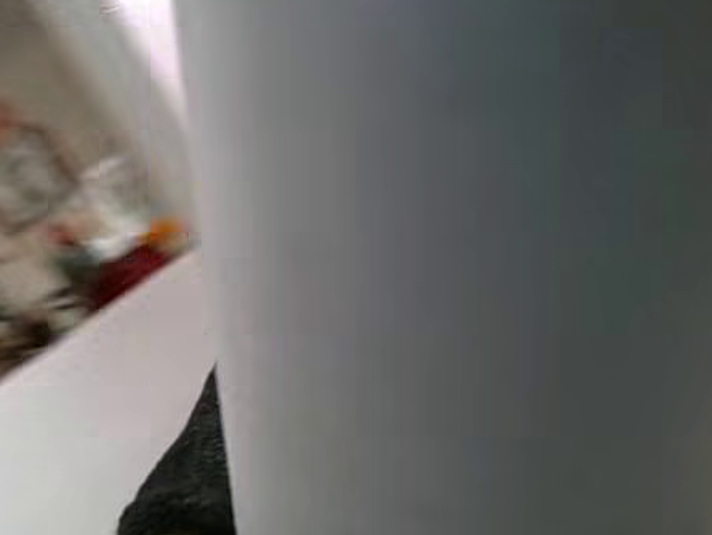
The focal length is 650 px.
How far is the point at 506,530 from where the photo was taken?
0.194 ft

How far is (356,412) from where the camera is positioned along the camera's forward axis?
2.17 inches

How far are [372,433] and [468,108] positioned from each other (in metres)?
0.029

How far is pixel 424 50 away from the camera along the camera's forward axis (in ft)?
0.142

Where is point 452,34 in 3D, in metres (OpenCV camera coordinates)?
(0.006, -0.015, 0.043)

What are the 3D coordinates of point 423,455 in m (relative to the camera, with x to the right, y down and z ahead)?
(0.006, 0.017, 0.056)

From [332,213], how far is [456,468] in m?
0.026

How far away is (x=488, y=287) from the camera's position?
0.158 ft

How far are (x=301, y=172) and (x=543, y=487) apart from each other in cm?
3.5

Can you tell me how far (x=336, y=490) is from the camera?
0.197ft

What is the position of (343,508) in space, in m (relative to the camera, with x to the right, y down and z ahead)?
(-0.001, 0.023, 0.061)

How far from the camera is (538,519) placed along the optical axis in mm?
58

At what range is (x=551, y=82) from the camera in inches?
1.66

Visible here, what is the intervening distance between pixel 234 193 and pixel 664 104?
0.034 m

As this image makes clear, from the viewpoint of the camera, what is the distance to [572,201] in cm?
4.4

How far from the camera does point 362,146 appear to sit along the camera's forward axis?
1.81 inches

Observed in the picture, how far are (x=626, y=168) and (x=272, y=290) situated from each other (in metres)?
0.029

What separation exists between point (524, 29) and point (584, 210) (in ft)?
0.040
